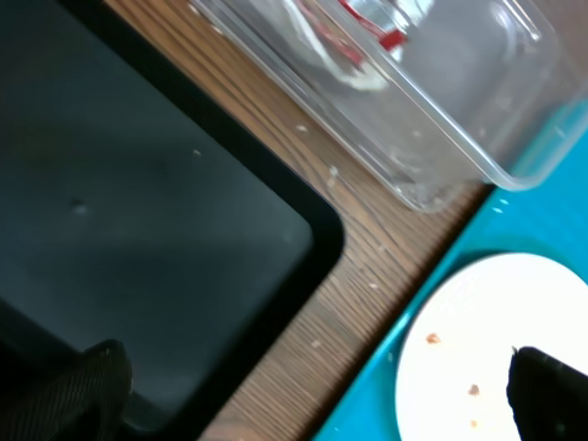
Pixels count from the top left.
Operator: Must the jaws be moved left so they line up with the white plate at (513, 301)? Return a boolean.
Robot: False
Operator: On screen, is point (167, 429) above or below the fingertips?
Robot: Below.
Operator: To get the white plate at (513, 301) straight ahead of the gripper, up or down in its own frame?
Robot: Down.
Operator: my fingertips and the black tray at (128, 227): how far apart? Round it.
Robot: 0.19 m.
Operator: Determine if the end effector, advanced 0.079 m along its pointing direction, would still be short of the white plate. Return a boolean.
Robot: True
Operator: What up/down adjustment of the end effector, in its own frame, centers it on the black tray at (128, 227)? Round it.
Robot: 0.04 m down.
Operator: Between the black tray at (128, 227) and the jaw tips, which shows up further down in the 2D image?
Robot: The jaw tips.
